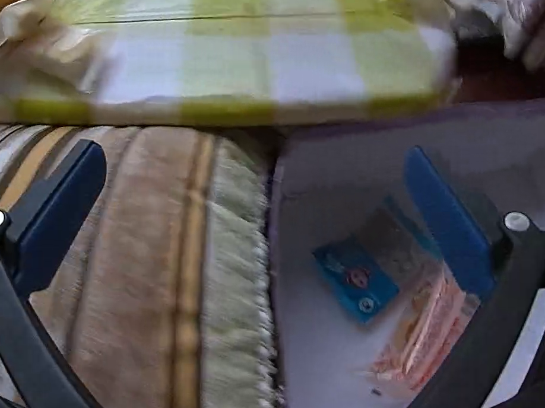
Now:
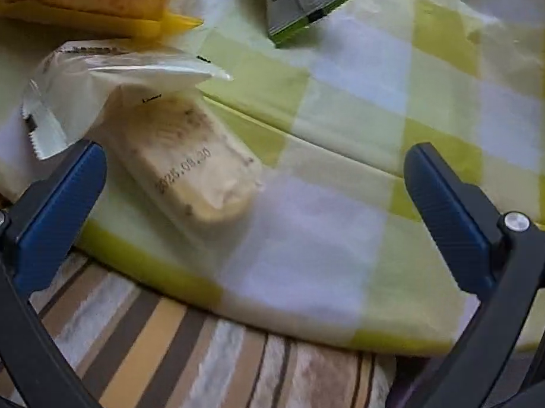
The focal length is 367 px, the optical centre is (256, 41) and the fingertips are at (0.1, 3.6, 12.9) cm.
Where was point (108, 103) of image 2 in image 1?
[21, 25]
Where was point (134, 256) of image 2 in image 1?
[43, 105]
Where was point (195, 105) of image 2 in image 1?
[62, 23]
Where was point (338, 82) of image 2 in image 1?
out of view
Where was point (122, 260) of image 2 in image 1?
[37, 111]
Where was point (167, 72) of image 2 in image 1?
out of view
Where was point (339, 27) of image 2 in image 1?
out of view
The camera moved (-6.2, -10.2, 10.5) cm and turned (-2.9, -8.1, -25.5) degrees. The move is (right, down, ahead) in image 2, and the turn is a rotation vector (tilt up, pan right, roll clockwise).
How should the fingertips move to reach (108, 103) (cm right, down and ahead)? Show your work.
In image 1: (21, 25)
Lens distortion: too large to triangulate
Depth ≈ 11.6 cm
Right of the camera ≈ -5.0 cm
Down from the camera ≈ 2.1 cm
From the fingertips = (right, down, depth) - fingertips = (-5.0, 2.1, 11.6) - (0.1, 3.6, 12.9) = (-5.1, -1.5, -1.3) cm
Between the fingers? no
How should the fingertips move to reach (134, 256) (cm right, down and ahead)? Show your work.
In image 1: (43, 105)
Lens distortion: too large to triangulate
Depth ≈ 11.1 cm
Right of the camera ≈ -4.4 cm
Down from the camera ≈ 7.8 cm
From the fingertips = (right, down, depth) - fingertips = (-4.4, 7.8, 11.1) - (0.1, 3.6, 12.9) = (-4.5, 4.2, -1.8) cm
Between the fingers? no
